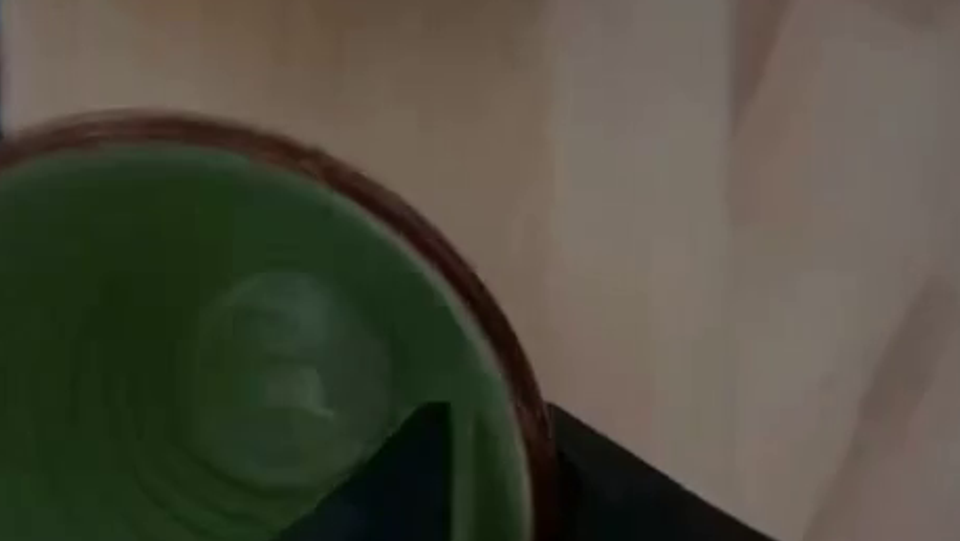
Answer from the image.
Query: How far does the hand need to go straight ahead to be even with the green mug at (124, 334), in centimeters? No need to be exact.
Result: Around 3 cm
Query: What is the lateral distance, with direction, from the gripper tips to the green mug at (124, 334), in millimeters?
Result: 74 mm left
